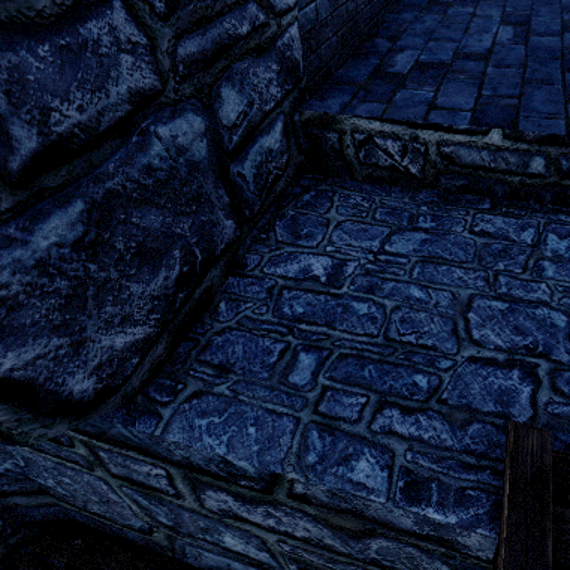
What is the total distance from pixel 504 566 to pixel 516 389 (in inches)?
26.1

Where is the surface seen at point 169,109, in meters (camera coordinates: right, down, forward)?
(-0.44, -0.70, 1.91)

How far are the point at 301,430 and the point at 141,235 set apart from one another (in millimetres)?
970

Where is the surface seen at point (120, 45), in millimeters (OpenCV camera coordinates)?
(-537, -807, 1628)

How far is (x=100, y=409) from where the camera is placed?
1.99 meters

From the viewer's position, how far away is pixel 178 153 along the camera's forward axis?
2.02 metres

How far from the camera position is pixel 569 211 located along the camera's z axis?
2560 mm

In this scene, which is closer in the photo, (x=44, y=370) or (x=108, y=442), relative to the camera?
(x=44, y=370)

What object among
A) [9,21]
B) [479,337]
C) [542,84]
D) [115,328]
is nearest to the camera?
[9,21]

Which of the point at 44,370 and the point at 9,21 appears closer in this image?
the point at 9,21

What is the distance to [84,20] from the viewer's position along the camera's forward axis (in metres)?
1.49

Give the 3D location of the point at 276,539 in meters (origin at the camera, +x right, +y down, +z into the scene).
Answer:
(-0.01, 1.16, 2.41)

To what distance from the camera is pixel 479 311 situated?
218 cm

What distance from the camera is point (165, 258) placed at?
2093mm

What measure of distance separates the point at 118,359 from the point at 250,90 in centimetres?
140

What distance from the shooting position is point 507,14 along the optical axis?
4051 millimetres

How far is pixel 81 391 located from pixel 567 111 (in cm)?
285

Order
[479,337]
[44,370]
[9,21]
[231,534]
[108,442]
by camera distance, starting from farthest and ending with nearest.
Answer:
[231,534], [108,442], [479,337], [44,370], [9,21]

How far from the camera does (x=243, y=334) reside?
234 cm

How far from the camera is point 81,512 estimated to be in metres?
3.56

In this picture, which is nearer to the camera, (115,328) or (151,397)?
(115,328)

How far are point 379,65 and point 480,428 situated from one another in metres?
2.78

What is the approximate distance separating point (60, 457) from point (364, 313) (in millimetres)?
1749
